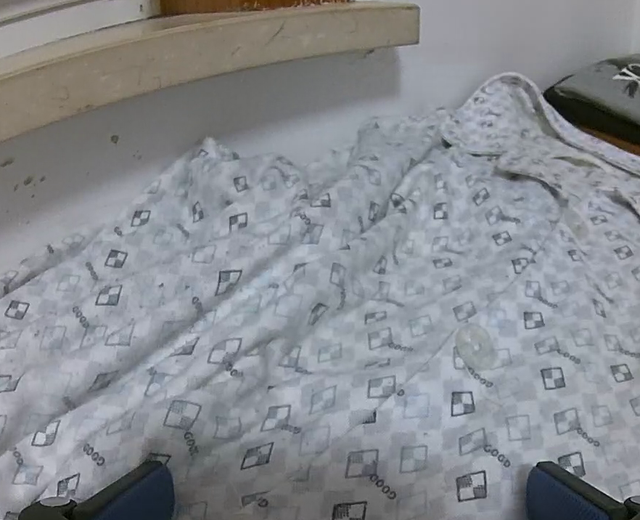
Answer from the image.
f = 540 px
pixel 223,14 distance from viewpoint (m) = 0.276
lens-to-pixel 85,128 distance (m) = 0.254
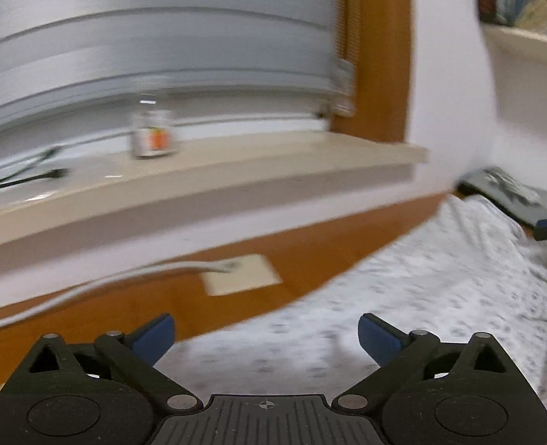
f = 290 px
pixel 60,193 distance from viewpoint (m) = 0.194
lens-to-pixel 280,302 distance (m) = 0.259
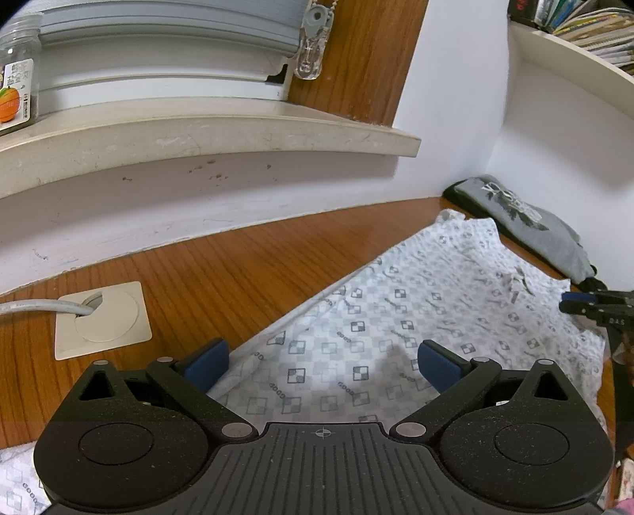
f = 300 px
pixel 260,309 distance from viewpoint (m) = 0.195
lens-to-pixel 167,369 distance (m) = 0.085
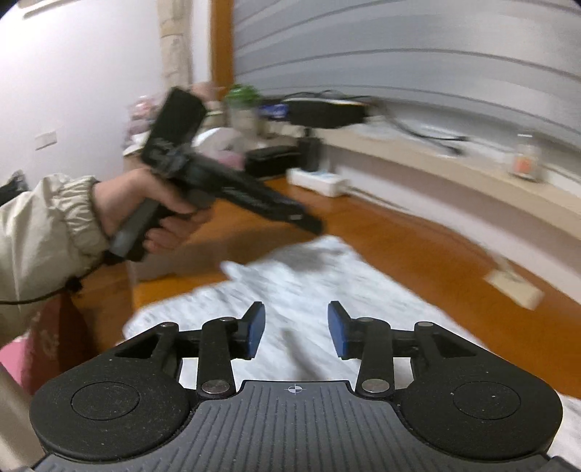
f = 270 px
pixel 243,257 distance from viewpoint (m) = 0.318
lens-to-pixel 432,48 distance (m) = 0.344
